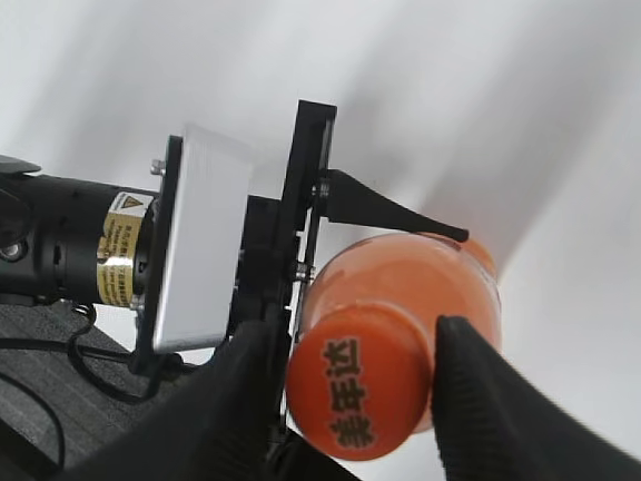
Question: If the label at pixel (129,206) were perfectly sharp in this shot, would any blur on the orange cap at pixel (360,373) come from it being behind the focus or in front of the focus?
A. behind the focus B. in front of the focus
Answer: B

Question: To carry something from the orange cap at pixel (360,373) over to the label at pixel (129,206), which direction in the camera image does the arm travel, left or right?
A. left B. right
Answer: A

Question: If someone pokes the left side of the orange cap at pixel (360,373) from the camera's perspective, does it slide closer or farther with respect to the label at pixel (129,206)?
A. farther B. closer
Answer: A

